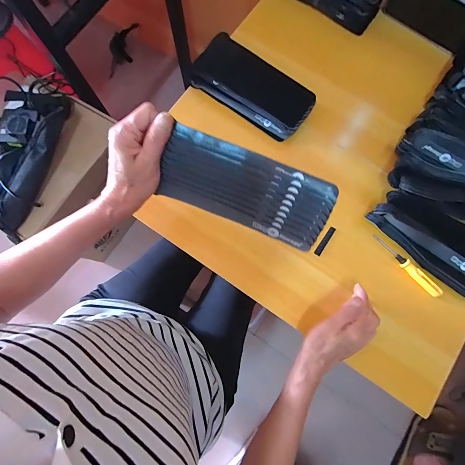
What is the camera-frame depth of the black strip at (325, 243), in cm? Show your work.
Opposite edges: (333, 227), (315, 255)
Actual size across the view ≈ 5.3 cm
Size in pixels = √((333 − 315)² + (255 − 227)²) = 33 px
Focal length ≈ 280 px
Distance from the camera = focal length × actual size / size in pixels = 280 × 5.3 / 33 = 45.0 cm
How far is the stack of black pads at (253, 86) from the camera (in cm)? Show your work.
Opposite edges: (199, 54), (301, 123)
Actual size across the view ≈ 21.1 cm
Size in pixels = √((301 − 199)² + (123 − 54)²) = 123 px
Distance from the camera = focal length × actual size / size in pixels = 280 × 21.1 / 123 = 48.0 cm
